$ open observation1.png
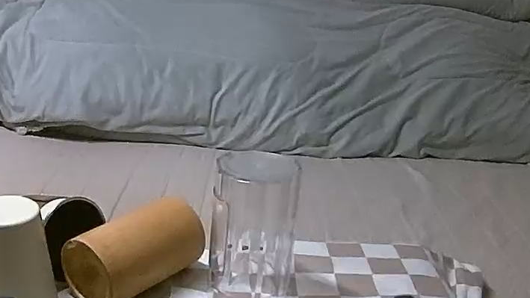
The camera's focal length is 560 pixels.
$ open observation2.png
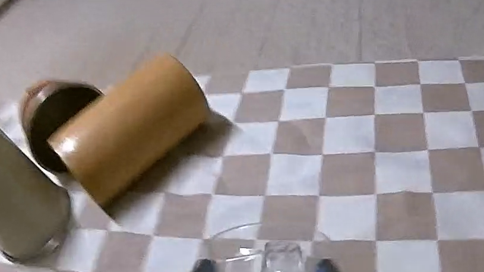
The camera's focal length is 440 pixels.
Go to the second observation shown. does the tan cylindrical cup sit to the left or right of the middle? left
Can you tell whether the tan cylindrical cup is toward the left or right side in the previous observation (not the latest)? left
